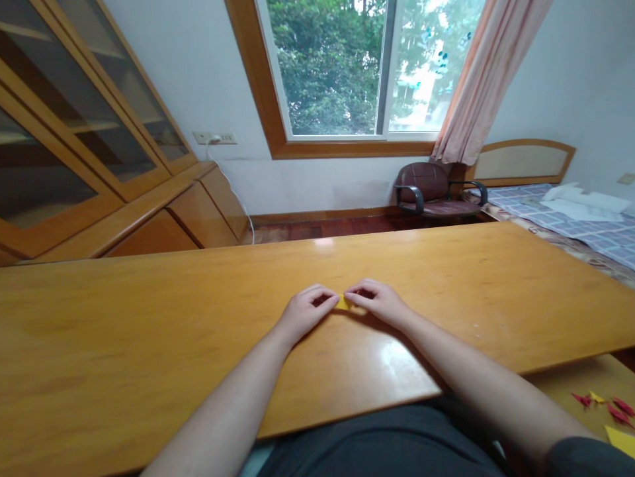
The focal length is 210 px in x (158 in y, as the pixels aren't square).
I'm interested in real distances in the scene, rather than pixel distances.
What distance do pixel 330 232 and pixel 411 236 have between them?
1.242 m

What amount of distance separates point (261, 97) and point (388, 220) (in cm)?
147.6

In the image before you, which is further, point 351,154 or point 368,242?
point 351,154

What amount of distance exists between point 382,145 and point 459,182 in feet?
2.577

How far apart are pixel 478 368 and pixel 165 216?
1.210 metres

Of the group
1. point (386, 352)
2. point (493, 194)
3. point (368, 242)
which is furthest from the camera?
point (493, 194)

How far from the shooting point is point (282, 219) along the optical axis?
2.107 m

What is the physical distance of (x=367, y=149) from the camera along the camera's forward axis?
5.256ft

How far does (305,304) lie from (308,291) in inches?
1.31

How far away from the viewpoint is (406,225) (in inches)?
72.33

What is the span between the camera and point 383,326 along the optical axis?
38.8 cm

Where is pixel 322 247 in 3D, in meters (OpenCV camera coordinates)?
(0.016, 0.036, 0.630)

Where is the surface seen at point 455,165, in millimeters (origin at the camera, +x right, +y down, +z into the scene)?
(1150, -819, 1553)

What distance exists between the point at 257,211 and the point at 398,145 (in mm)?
1433

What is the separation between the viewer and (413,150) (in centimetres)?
156.8

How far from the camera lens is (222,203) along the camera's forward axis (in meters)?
1.583

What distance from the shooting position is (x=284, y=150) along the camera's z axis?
1616 millimetres

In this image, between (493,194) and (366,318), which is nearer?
(366,318)

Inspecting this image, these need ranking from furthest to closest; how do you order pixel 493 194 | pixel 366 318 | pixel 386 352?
pixel 493 194, pixel 366 318, pixel 386 352

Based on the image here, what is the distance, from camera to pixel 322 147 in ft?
5.249

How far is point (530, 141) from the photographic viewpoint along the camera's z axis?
1.357 m

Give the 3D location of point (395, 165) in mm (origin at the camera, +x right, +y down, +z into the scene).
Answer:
(675, -853, 1715)

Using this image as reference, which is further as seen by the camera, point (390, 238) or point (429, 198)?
point (429, 198)
